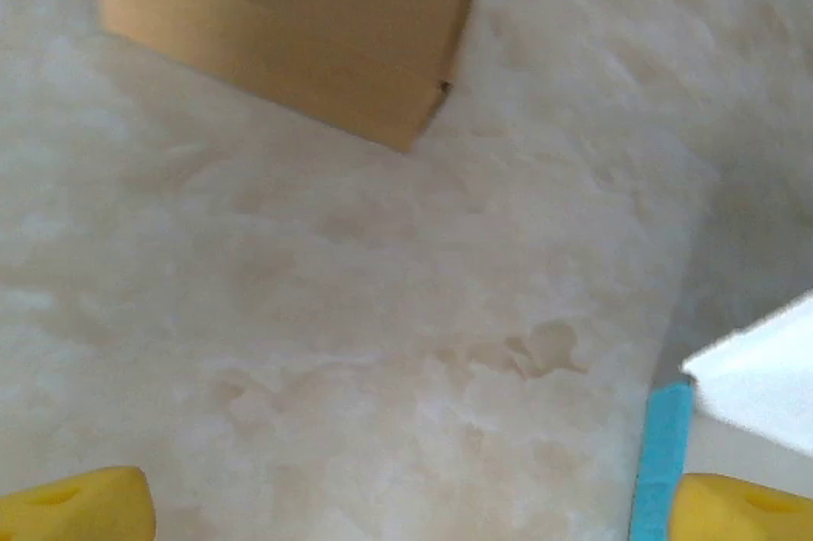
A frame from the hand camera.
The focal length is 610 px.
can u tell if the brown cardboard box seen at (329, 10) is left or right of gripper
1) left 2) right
1
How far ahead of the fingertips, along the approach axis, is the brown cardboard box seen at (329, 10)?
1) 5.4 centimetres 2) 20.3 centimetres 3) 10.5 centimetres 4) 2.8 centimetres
2
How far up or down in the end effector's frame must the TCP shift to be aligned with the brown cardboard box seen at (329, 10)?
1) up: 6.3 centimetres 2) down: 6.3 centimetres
1
